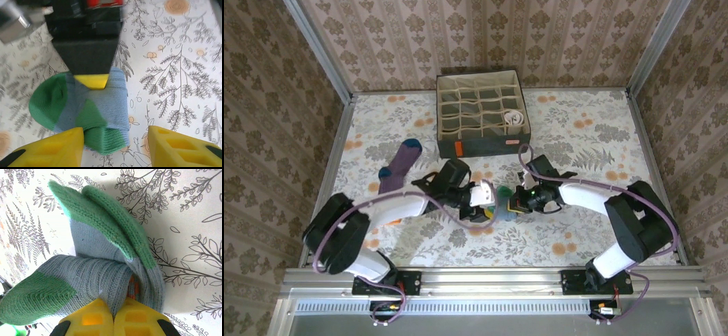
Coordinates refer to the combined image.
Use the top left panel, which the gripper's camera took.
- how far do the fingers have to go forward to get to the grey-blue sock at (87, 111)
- Roughly 3.5 cm
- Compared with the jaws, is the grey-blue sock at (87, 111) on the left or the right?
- Left
